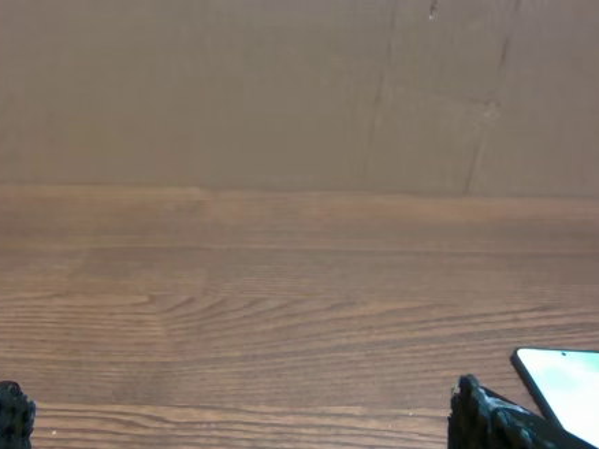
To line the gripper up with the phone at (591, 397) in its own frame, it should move 0.238m to the right and 0.153m down.
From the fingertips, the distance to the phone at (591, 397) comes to 0.323m.
